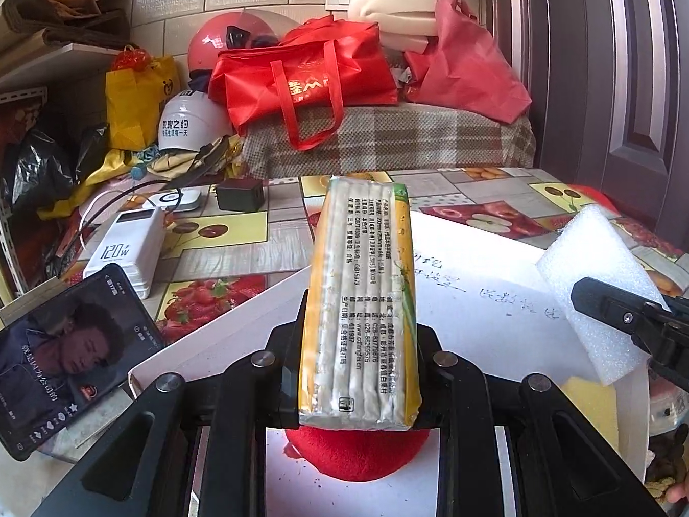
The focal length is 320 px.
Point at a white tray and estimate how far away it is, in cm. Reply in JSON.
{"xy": [483, 326], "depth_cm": 22.6}
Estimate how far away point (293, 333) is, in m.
0.088
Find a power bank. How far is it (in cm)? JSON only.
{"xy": [125, 250], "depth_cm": 25.3}
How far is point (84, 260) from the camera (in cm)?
28.1
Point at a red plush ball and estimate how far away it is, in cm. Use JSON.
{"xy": [355, 451], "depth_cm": 10.0}
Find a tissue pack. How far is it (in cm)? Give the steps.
Pixel: (360, 301)
Edge pixels: (307, 303), (414, 304)
Apparent size = √((414 − 307)² + (304 − 303)²) = 107 px
Real size ≈ 2.7 cm
Distance = focal length × real size / apparent size = 320 × 2.7 / 107 = 8.1 cm
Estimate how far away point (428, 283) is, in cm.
28.3
